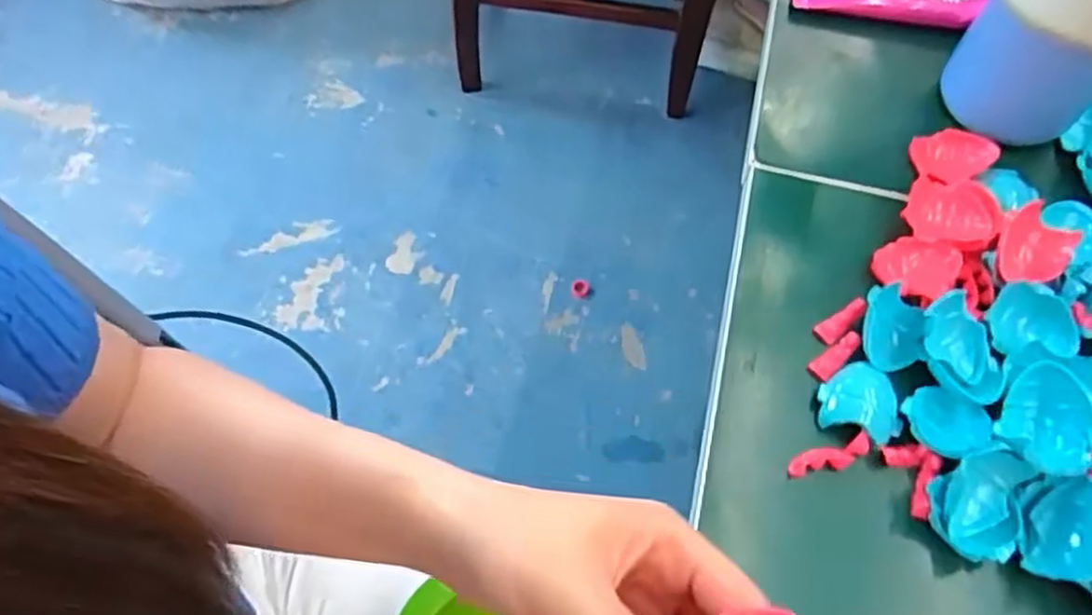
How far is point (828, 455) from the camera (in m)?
0.34
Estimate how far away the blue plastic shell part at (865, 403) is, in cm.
34.9
